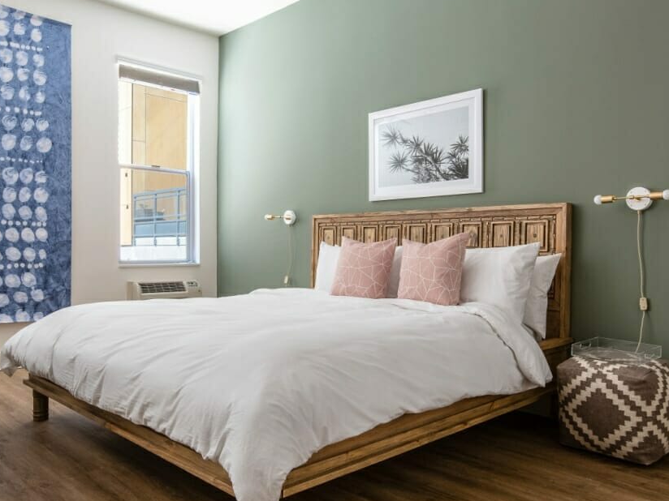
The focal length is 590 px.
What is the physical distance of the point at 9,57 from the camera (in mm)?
4344

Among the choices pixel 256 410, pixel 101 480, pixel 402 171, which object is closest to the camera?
pixel 256 410

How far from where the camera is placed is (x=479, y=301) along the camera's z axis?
315 centimetres

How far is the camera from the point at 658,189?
292 centimetres

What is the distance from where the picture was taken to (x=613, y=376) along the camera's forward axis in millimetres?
2573

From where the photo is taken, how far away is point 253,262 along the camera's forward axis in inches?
208

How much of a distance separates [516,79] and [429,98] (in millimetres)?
624

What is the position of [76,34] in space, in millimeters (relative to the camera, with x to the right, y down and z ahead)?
(-2062, -1731, 4717)

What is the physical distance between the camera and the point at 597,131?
3143 millimetres

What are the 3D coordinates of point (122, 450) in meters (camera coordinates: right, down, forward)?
(-0.97, 0.91, 2.70)

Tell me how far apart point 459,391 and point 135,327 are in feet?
4.52

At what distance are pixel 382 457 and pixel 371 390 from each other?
0.95 ft

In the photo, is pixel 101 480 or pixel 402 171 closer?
pixel 101 480

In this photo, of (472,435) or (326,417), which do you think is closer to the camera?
(326,417)

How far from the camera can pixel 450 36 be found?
12.5 ft

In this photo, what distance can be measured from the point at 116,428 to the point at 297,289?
1.72 meters

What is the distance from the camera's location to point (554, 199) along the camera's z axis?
3320 mm

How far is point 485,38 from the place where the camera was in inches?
143

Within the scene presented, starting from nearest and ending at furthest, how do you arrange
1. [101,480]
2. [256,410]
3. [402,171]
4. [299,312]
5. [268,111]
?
[256,410] < [101,480] < [299,312] < [402,171] < [268,111]

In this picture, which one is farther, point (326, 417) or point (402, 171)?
point (402, 171)

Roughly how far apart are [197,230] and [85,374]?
126 inches

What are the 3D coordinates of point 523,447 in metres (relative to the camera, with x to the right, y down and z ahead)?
(0.90, 0.94, 2.84)

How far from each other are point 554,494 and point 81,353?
2.00m
